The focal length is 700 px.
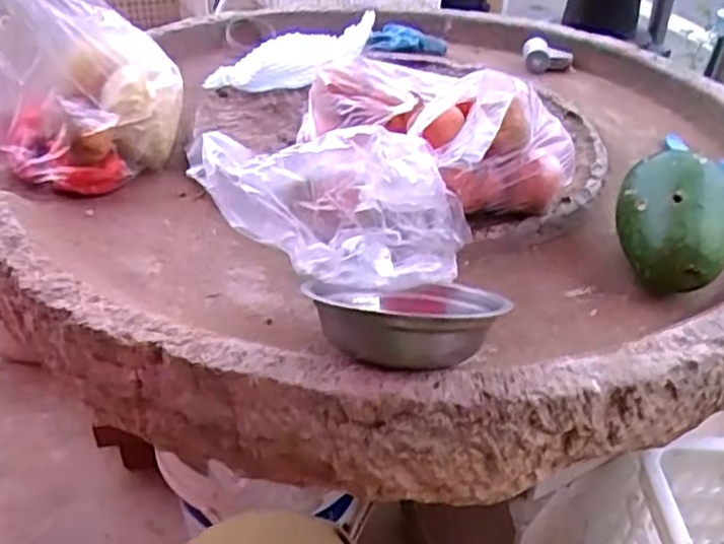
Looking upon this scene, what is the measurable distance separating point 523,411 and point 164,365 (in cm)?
28.2

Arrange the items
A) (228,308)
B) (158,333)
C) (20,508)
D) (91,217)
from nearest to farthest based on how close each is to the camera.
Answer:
(158,333)
(228,308)
(91,217)
(20,508)

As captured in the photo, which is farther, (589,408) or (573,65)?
(573,65)

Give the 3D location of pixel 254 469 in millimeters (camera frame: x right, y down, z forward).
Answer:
(-91, 167, 595)

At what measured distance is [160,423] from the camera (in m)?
0.62

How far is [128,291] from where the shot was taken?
728mm

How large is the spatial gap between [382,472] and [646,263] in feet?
0.99

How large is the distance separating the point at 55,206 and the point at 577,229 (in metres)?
0.65

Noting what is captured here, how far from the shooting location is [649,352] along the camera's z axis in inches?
21.71

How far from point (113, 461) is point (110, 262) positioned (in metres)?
0.53

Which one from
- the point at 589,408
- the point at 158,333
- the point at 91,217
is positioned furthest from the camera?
the point at 91,217

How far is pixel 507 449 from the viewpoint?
0.54 metres

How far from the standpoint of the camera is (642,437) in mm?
579

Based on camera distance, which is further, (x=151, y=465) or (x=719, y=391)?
(x=151, y=465)

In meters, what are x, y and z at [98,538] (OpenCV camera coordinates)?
(-0.388, 0.392, 1.039)

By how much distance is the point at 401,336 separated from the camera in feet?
1.67

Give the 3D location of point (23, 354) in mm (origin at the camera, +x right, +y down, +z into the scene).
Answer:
(-706, 173, 1471)

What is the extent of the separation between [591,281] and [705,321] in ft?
0.45

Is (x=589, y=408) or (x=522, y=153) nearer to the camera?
(x=589, y=408)

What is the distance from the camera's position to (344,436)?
539mm

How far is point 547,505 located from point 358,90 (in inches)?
19.10

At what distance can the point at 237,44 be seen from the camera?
1617mm

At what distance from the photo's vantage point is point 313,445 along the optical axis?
21.76 inches
